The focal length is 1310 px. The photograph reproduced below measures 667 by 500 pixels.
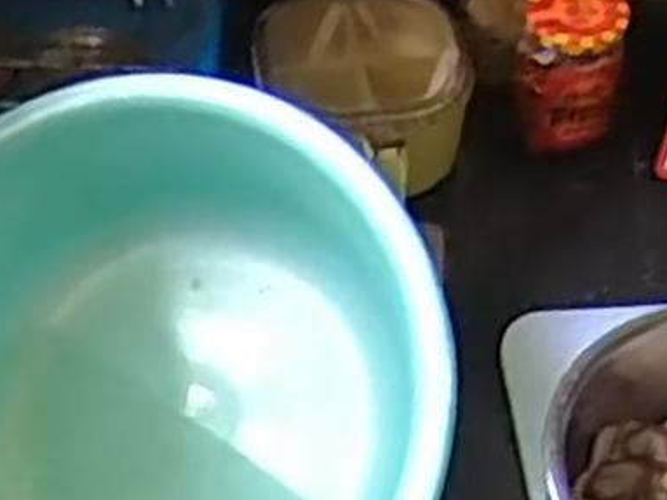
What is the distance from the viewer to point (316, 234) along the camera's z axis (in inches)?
32.01

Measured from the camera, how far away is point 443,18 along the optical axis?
91.7 centimetres

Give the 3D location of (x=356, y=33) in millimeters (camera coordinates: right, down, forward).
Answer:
(16, -152, 928)

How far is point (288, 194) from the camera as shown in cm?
79.9

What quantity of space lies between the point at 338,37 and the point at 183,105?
18.9 centimetres

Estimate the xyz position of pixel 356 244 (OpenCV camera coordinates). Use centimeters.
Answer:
(1.4, -0.3, 78.7)

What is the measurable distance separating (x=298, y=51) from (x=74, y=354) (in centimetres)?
26.1

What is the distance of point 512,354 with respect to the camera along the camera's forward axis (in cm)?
81.3

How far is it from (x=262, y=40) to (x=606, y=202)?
26.9 cm

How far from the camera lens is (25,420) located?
86.0cm

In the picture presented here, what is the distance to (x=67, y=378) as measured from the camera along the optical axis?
869mm

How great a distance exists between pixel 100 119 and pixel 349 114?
161 mm

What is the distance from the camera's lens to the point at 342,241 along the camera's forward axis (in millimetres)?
798

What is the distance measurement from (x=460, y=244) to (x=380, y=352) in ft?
0.403

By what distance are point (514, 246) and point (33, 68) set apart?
0.346m

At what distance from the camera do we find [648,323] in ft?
2.284

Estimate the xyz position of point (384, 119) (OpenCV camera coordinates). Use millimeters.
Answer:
(32, -83, 838)

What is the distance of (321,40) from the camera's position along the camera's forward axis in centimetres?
92.1
